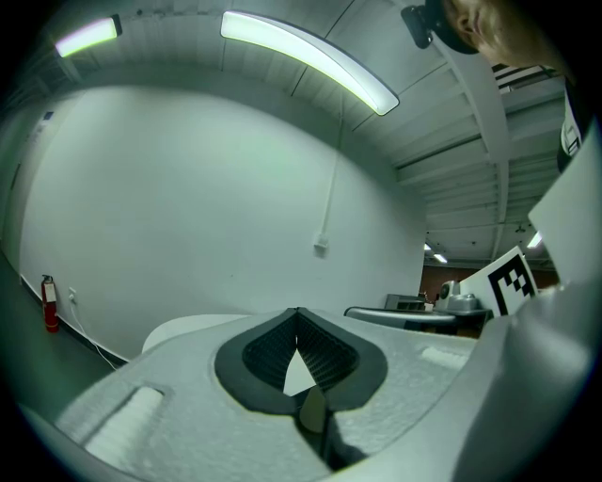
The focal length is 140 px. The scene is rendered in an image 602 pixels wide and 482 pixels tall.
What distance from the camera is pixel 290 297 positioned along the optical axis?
902mm

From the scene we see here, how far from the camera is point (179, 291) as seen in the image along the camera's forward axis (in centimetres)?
63.3

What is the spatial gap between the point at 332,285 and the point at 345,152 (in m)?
1.184

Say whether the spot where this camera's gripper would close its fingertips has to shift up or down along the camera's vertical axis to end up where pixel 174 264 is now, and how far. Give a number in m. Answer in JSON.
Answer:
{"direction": "down", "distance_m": 0.083}

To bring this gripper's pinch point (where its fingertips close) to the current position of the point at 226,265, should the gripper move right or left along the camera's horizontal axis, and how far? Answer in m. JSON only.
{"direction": "left", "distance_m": 0.427}

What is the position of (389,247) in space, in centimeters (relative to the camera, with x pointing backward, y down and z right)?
(-138.0, 8.1, 97.2)

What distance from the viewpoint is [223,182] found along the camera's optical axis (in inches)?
29.84

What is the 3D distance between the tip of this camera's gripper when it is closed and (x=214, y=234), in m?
0.796

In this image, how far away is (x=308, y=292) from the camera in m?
0.957

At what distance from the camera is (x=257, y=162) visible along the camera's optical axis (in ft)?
2.770

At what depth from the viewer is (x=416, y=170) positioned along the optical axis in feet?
4.331

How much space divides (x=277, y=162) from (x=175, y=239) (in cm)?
80.2

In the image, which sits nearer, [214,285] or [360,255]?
[214,285]

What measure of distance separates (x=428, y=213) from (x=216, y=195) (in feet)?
11.115

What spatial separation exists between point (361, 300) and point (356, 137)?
64.74 inches

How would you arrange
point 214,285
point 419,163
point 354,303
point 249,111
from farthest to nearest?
1. point 419,163
2. point 354,303
3. point 249,111
4. point 214,285

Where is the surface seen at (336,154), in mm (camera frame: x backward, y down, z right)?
(-1122, -746, 322)

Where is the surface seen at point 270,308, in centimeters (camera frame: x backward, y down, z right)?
(-84.4, 43.8, -18.5)

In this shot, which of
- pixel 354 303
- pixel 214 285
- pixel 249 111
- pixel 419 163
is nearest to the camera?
pixel 214 285

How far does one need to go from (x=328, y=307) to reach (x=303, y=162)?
112.0cm

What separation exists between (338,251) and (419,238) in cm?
165.1

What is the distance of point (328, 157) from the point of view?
1.086m

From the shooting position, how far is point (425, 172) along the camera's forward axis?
1.212m

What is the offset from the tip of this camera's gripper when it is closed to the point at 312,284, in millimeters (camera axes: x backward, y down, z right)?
(-865, 267, 85)

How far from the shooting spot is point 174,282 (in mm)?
625

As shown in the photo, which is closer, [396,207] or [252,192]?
[252,192]
